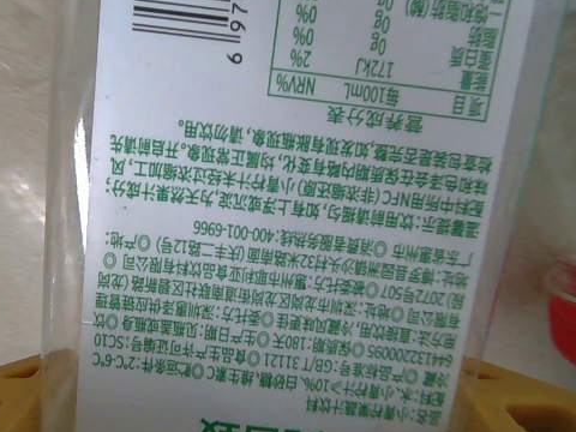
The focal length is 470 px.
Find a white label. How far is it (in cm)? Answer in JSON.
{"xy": [306, 75], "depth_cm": 5.9}
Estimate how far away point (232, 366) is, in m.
0.064
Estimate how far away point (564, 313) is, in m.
0.116
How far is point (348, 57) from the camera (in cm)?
5.9
